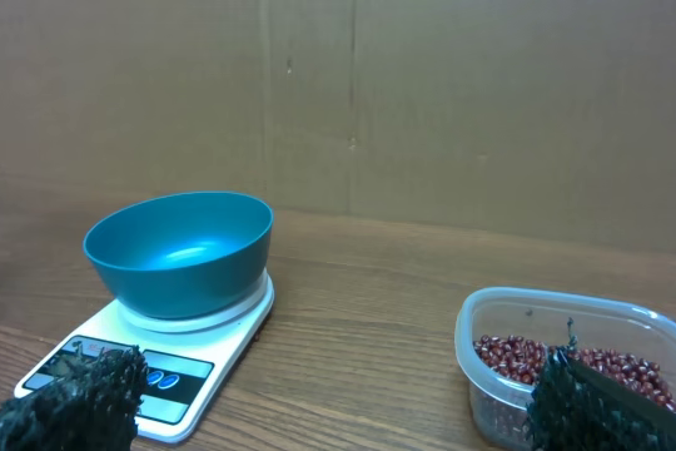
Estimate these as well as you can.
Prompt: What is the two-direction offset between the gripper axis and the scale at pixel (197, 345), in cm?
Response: Left: 12.6 cm and down: 16.7 cm.

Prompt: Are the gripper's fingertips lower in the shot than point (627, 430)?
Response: No.

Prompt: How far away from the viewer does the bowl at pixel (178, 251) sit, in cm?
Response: 44.7 cm.

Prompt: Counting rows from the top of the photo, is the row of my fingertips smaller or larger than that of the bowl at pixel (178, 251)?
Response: Larger.

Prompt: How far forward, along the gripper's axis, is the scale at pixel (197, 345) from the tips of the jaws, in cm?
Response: 19.9 cm.

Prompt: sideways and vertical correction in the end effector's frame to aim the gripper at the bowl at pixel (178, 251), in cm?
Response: Left: 18.4 cm and down: 14.2 cm.

